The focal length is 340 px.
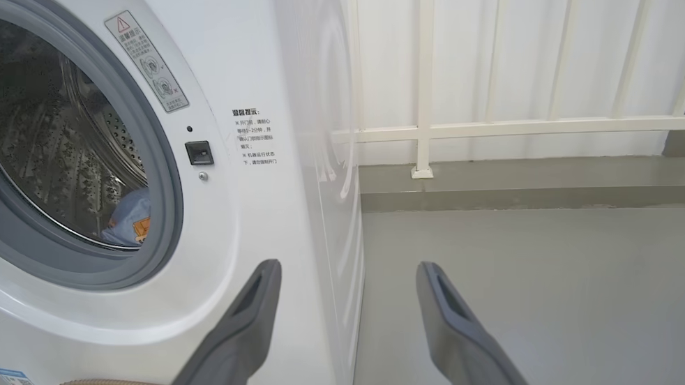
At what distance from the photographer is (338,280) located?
0.418 meters

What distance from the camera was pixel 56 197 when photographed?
0.490 m

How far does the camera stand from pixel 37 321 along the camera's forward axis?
1.368 ft

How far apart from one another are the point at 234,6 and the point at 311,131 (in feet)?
0.376

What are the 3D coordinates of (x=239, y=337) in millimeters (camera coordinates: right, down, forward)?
(-22, 31, 70)

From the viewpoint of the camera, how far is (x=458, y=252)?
0.834m

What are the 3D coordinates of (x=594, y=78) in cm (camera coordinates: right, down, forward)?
(69.4, -31.4, 94.7)

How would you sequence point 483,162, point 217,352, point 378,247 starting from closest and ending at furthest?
point 217,352 → point 378,247 → point 483,162

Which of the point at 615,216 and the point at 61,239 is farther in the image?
the point at 615,216

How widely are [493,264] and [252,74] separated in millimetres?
719

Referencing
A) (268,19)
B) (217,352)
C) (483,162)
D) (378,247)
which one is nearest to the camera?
(217,352)

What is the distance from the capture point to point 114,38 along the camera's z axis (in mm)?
264

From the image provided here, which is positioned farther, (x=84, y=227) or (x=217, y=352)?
(x=84, y=227)

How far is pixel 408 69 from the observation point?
0.951 m

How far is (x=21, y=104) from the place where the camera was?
478 mm

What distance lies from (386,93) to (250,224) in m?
0.778

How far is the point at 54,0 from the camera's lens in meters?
0.257

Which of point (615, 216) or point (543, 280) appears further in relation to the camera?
point (615, 216)

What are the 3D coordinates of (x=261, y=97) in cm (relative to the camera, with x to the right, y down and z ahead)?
(-5.9, -7.0, 25.5)

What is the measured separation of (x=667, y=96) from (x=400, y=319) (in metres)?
0.997

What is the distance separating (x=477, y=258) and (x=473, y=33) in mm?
591

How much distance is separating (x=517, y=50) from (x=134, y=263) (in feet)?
3.313

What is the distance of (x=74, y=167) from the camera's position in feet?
1.860
